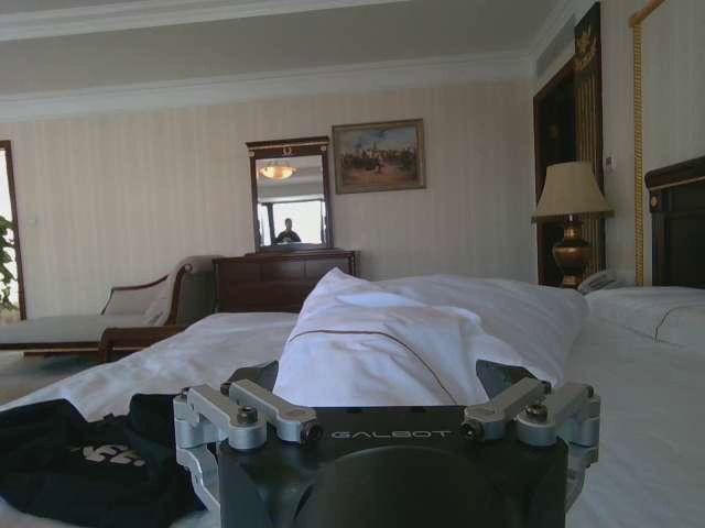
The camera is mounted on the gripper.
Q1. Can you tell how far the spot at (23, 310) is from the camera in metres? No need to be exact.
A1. 4.1 m.

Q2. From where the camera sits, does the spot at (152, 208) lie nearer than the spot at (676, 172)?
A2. No.

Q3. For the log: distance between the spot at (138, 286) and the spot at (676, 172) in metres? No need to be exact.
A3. 4.0 m.

